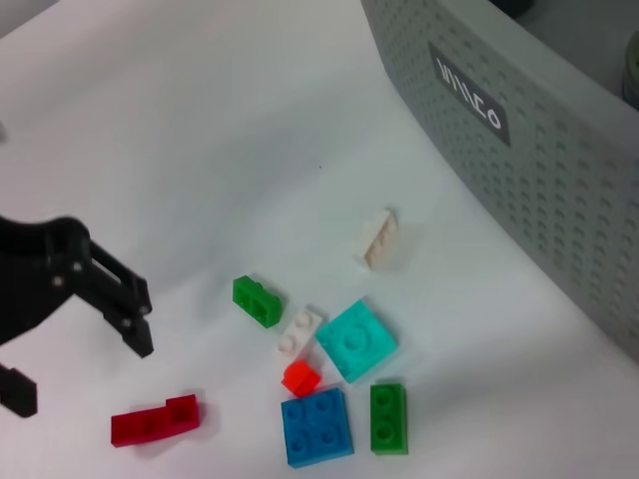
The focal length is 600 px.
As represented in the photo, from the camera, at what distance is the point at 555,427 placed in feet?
0.887

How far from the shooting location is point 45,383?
1.242 ft

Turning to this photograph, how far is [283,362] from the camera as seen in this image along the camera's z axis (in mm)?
326

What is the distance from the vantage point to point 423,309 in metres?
0.318

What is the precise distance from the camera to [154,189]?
0.432 m

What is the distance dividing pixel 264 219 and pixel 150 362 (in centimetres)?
11.1

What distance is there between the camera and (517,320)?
29.9 cm

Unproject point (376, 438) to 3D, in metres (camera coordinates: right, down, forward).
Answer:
(0.024, 0.092, 0.284)

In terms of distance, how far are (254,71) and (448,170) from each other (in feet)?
0.608

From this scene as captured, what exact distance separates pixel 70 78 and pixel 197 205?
8.65 inches

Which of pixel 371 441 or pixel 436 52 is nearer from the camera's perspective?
pixel 436 52

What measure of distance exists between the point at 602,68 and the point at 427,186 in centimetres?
11.9

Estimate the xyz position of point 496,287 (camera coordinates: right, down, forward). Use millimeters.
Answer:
(88, 23, 311)

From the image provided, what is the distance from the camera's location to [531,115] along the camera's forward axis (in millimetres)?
206

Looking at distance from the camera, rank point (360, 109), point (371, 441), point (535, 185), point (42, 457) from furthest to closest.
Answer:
1. point (360, 109)
2. point (42, 457)
3. point (371, 441)
4. point (535, 185)

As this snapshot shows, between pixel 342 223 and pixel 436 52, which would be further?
pixel 342 223

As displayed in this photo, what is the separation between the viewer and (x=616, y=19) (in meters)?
0.363

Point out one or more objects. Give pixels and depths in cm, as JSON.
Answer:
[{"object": "white block", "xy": [301, 330], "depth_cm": 32.5}, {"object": "dark red block", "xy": [155, 420], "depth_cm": 32.6}, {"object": "teal square block", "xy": [358, 340], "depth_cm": 31.2}]
